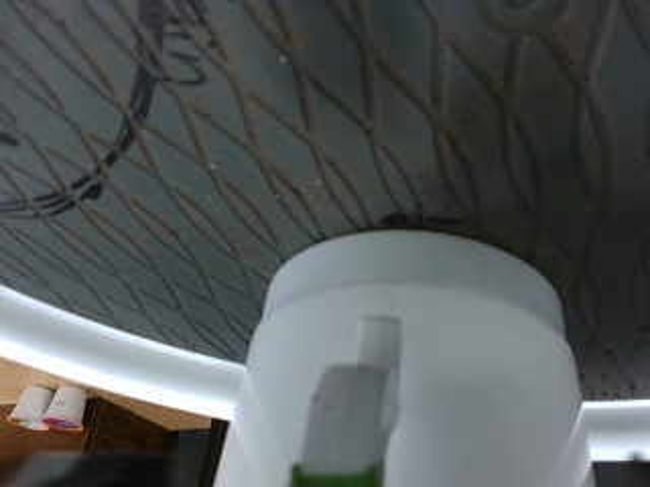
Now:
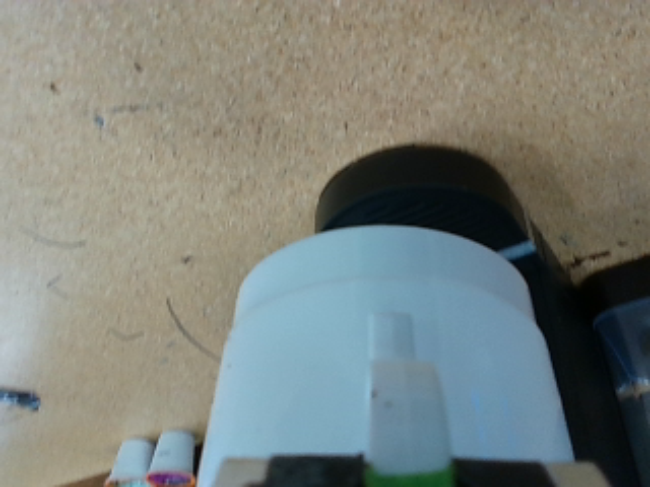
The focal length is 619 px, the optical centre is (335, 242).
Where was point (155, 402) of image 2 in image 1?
hidden
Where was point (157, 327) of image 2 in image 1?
hidden
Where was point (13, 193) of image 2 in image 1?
out of view
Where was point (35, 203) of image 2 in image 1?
out of view
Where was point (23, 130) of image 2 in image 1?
out of view
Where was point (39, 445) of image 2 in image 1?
out of view
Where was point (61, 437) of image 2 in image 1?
out of view
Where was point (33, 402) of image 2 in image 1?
out of view
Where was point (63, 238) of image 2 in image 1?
out of view
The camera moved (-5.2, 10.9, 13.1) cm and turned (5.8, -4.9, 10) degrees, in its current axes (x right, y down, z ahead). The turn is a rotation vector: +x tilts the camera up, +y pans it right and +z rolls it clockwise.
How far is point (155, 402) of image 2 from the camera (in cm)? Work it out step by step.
Match in image 1: hidden, so can't triangulate
Depth: about 59.3 cm
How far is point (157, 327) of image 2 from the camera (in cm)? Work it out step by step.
Match in image 1: hidden, so can't triangulate
Depth: about 48.5 cm
